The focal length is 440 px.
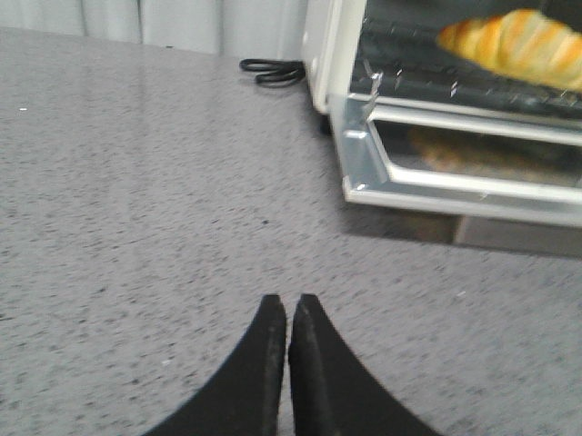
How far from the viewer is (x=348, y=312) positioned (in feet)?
0.72

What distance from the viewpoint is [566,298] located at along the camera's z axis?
9.85 inches

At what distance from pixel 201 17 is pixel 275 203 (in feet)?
1.34

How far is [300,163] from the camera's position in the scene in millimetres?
357

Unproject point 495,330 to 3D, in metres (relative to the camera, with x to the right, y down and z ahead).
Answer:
(0.100, 0.065, 0.222)

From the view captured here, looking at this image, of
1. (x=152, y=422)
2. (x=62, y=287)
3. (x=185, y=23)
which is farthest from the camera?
(x=185, y=23)

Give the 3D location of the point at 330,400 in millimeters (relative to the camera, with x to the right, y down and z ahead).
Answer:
(6, 30, 66)

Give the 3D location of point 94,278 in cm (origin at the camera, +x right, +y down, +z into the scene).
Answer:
(-9.6, 3.9, 21.9)

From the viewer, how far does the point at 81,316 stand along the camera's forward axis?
0.650 ft

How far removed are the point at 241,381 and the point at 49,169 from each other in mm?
282

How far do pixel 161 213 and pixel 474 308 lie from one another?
18.5 centimetres

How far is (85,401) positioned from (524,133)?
36.5 cm

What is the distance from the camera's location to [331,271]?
24.5cm

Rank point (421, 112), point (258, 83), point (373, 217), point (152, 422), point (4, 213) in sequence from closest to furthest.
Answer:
point (152, 422)
point (4, 213)
point (373, 217)
point (421, 112)
point (258, 83)

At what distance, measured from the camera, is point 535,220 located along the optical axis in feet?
0.87

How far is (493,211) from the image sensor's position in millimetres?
260

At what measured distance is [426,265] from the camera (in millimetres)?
260

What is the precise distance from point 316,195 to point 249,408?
25.4cm

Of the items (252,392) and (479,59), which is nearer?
(252,392)

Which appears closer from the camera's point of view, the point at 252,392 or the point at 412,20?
the point at 252,392

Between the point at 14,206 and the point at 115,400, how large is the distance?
0.15 m

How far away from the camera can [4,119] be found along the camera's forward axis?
35.9cm

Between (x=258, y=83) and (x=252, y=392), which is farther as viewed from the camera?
(x=258, y=83)
